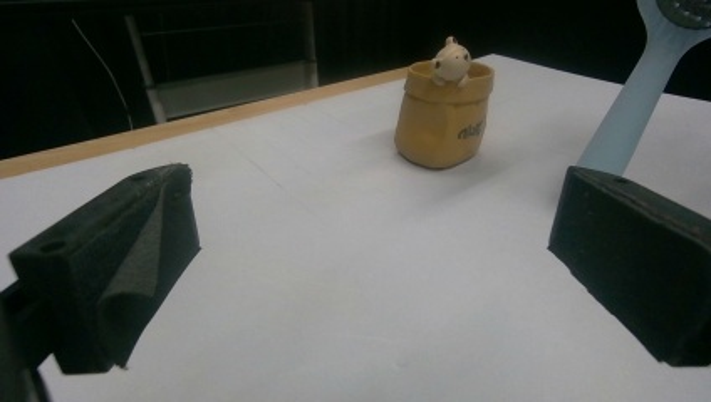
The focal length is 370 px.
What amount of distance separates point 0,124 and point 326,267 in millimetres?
1667

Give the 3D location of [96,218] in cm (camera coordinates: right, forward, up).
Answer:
(-4.4, 6.1, -0.3)

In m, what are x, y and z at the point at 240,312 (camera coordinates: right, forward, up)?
(-0.062, 0.196, -0.060)

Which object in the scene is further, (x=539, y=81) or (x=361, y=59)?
(x=361, y=59)

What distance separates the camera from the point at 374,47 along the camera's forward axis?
84.40 inches

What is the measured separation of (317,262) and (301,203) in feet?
0.219

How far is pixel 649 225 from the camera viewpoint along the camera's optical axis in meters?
0.068

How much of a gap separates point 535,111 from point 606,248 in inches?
16.76

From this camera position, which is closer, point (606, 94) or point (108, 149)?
point (108, 149)

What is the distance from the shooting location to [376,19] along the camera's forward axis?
2.080 meters

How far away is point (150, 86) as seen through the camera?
1435mm

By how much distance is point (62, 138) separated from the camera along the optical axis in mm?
1350

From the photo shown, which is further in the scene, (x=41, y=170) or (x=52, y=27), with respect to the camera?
(x=52, y=27)

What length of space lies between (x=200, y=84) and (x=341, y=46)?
0.799m

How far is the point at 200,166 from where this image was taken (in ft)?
1.077

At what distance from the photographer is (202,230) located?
0.253 metres

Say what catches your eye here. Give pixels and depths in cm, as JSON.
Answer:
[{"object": "pot", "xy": [445, 118], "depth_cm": 29.7}, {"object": "pale figurine", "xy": [451, 62], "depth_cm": 26.7}]

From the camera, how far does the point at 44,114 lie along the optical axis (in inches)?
51.15
